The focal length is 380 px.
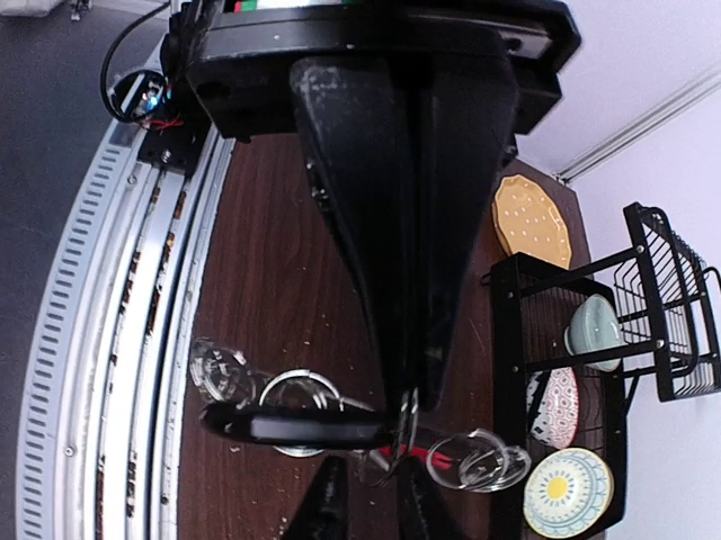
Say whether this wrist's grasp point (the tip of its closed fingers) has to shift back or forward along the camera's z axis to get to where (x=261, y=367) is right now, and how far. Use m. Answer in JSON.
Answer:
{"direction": "forward", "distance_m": 0.261}

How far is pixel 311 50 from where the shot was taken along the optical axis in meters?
0.067

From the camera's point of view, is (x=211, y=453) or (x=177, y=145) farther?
(x=177, y=145)

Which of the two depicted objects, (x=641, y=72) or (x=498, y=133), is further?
(x=641, y=72)

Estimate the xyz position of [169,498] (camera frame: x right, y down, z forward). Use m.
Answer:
(-0.176, 0.209, 0.269)

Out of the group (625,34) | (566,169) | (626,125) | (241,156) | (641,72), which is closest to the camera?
(241,156)

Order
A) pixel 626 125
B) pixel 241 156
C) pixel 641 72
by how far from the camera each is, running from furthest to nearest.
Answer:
pixel 626 125 → pixel 641 72 → pixel 241 156

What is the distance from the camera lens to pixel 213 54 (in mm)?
65

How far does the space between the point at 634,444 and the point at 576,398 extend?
0.247 m

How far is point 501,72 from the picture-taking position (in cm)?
7.0

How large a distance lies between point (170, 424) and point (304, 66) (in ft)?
1.097

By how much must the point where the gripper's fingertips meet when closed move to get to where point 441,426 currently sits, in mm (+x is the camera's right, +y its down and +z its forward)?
(87, 134, 327)

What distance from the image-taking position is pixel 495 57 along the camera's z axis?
7.0 centimetres

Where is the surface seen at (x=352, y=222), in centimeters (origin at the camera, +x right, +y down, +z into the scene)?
(-0.3, -0.8, 7.2)

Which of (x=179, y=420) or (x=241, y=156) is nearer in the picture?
(x=179, y=420)

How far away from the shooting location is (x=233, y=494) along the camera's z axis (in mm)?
297

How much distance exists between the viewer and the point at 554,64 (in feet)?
0.288

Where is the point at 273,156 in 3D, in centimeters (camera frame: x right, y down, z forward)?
(-11.1, -13.2, 43.9)

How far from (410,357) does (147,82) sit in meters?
0.490

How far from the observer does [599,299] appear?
509 millimetres

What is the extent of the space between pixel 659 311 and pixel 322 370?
337 millimetres

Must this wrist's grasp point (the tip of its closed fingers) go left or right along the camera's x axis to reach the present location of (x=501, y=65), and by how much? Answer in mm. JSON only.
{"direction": "right", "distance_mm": 27}

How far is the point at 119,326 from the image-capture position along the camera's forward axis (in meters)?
0.300

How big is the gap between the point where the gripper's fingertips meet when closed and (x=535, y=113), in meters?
0.115

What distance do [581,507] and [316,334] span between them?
42.3cm

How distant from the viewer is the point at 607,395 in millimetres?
536

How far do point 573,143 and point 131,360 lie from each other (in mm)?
861
